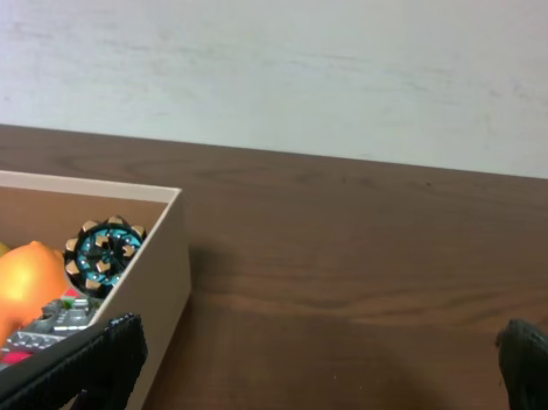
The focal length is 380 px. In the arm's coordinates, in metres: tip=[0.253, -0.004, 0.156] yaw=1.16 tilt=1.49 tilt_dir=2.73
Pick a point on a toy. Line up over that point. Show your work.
Toy: pixel (104, 246)
Going straight down, the gripper lands: below the image
Error right in the image ≈ -0.124 m
Error up in the image ≈ 0.117 m
Image right, in the arm's axes = (cos(yaw), sin(yaw)) = (cos(1.16), sin(1.16)) = (0.399, 0.917)
Image up, in the arm's axes = (-sin(yaw), cos(yaw)) = (-0.917, 0.399)
Move = error right · image right + error up · image up = -0.124 · (0.399, 0.917) + 0.117 · (-0.917, 0.399) = (-0.157, -0.067) m
Target = tip + move = (0.253, -0.004) + (-0.157, -0.067) = (0.096, -0.071) m
Distance to move = √((-0.157)² + (-0.067)²) = 0.171 m
Lined up before the move (within 0.02 m)? 0.171 ≥ 0.02, so no
